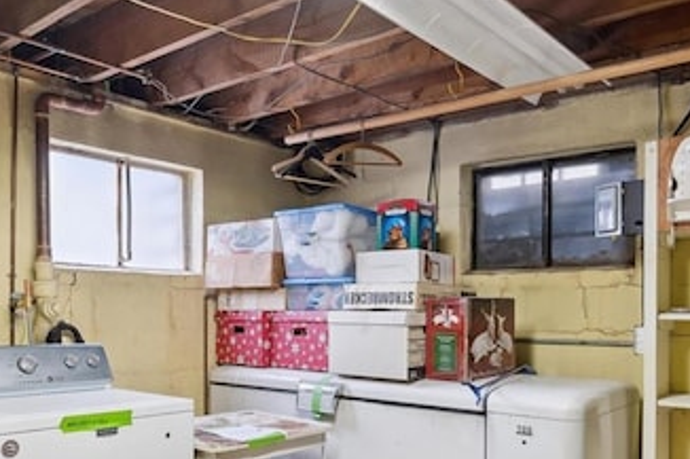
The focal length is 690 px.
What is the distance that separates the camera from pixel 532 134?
3.52 metres

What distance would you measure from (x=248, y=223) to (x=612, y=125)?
5.82 feet

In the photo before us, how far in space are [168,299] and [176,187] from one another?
2.04 feet

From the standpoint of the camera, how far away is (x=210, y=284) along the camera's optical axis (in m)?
3.55

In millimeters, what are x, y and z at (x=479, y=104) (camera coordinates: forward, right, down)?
(3202, 593, -544)

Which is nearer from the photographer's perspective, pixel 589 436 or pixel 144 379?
pixel 589 436

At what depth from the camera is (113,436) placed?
82.8 inches

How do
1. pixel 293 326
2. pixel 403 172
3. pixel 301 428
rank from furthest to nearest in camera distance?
pixel 403 172, pixel 293 326, pixel 301 428

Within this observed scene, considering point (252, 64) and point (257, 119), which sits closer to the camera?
point (252, 64)

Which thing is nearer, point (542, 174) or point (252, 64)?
point (252, 64)

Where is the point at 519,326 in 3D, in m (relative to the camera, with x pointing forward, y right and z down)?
(3.42, 0.86, 0.49)

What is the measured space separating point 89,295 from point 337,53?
152 centimetres

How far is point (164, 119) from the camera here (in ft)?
11.4

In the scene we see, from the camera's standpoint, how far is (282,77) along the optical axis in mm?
3298

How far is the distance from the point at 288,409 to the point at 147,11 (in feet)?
5.92

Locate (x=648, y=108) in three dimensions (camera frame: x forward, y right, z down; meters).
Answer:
(3.23, 1.34, -0.52)

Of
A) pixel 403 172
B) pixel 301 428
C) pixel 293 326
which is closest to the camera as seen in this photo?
pixel 301 428

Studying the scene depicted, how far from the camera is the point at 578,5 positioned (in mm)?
2626

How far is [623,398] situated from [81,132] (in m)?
2.62

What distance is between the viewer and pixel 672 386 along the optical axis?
3.05 metres

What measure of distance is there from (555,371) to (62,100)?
101 inches

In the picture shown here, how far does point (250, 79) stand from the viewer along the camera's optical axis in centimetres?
319

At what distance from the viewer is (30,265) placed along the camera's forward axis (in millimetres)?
2846
